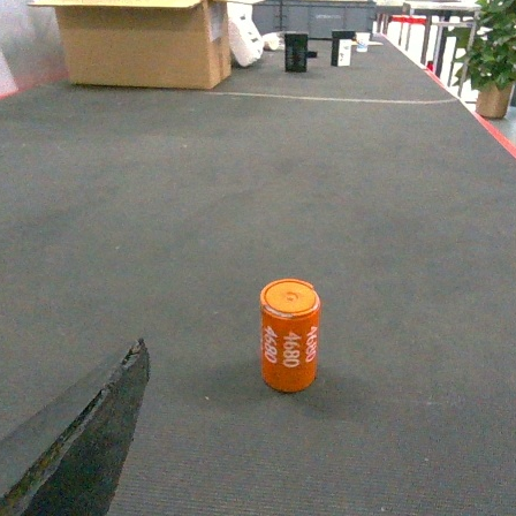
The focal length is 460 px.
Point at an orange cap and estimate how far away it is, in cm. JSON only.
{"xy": [290, 335], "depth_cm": 33.5}
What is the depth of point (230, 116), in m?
1.12
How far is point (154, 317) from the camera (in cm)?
44.5
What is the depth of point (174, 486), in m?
0.30
